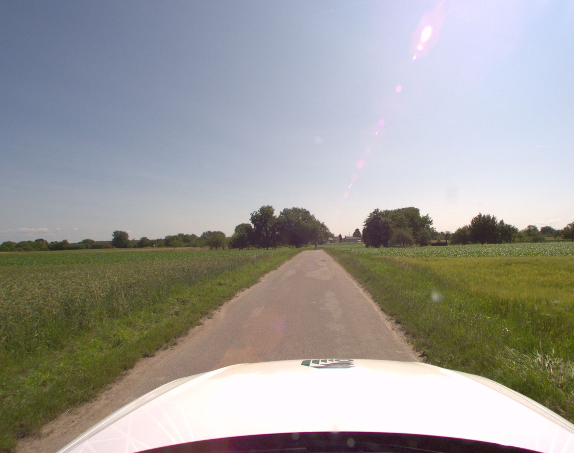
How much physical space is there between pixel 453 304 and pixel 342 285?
194 inches

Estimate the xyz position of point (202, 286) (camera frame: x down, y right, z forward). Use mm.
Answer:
(2000, -2736, 10972)

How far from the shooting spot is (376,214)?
77588 millimetres

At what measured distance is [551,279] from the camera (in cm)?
1008

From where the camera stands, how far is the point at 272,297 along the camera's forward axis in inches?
352

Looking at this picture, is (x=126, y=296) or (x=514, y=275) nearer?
(x=126, y=296)

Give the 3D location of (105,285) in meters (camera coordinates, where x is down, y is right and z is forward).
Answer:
(1.47, -4.49, 8.58)

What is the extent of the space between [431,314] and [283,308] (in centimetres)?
335

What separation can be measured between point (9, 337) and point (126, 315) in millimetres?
2335

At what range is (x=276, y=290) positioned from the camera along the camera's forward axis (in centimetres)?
1019

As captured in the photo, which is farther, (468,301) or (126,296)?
(126,296)

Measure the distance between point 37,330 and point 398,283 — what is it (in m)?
7.72

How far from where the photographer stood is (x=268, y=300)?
8547 millimetres

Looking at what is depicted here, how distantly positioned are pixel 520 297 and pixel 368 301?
3.39 m

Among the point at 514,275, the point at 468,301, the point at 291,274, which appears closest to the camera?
the point at 468,301

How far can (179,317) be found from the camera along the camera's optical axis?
6.68 m

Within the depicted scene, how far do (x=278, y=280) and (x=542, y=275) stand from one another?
406 inches

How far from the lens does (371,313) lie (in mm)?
6456

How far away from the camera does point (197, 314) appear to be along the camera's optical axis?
7119mm

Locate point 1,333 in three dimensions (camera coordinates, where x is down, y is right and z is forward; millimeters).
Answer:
(1423, -3768, 4708)

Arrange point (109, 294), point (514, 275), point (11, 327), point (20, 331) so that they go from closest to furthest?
1. point (11, 327)
2. point (20, 331)
3. point (109, 294)
4. point (514, 275)

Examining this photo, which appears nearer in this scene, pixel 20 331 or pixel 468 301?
pixel 20 331

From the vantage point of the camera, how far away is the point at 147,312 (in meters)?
7.24
